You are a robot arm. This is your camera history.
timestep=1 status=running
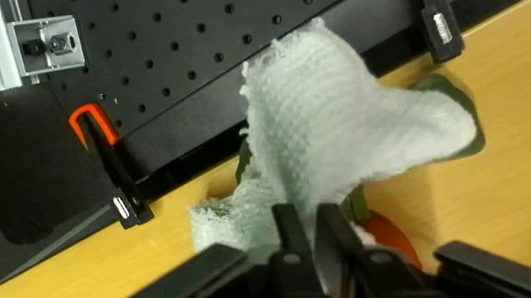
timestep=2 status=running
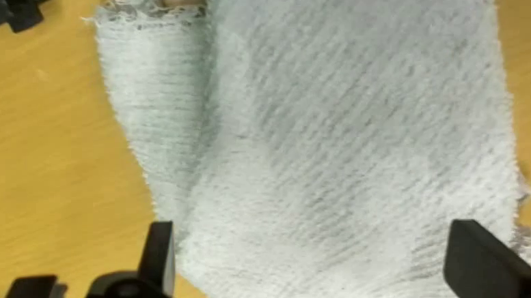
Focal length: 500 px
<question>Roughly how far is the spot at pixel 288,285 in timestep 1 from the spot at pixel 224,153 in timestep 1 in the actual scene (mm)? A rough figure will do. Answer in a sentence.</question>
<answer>The 3D distance between the spot at pixel 288,285 in timestep 1 and the spot at pixel 224,153 in timestep 1 comes to 324 mm.</answer>
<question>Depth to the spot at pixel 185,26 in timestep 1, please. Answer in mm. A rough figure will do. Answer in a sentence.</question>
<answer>The depth of the spot at pixel 185,26 in timestep 1 is 385 mm.</answer>
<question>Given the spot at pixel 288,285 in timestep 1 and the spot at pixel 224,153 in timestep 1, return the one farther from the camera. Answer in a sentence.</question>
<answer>Depth comparison of the spot at pixel 288,285 in timestep 1 and the spot at pixel 224,153 in timestep 1: the farther is the spot at pixel 224,153 in timestep 1.</answer>
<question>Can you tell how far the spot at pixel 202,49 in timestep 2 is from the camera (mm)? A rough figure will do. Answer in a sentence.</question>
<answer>The depth of the spot at pixel 202,49 in timestep 2 is 256 mm.</answer>
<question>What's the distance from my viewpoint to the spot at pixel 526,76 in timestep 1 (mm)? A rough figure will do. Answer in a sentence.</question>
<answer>From where the picture was taken, the spot at pixel 526,76 in timestep 1 is about 360 mm away.</answer>
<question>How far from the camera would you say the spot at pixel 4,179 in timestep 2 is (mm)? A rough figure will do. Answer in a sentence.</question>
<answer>Looking through the camera, the spot at pixel 4,179 in timestep 2 is about 293 mm away.</answer>
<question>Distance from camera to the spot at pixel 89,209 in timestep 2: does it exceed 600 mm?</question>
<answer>no</answer>
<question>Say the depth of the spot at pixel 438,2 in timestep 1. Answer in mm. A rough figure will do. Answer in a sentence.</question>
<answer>The spot at pixel 438,2 in timestep 1 appears at a camera distance of 324 mm.</answer>
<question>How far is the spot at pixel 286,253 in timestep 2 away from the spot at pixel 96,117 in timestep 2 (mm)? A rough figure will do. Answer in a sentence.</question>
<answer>A string stretched from the spot at pixel 286,253 in timestep 2 to the spot at pixel 96,117 in timestep 2 would measure 128 mm.</answer>
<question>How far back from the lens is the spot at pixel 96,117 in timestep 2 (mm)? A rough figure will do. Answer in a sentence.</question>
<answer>The distance between the lens and the spot at pixel 96,117 in timestep 2 is 274 mm.</answer>
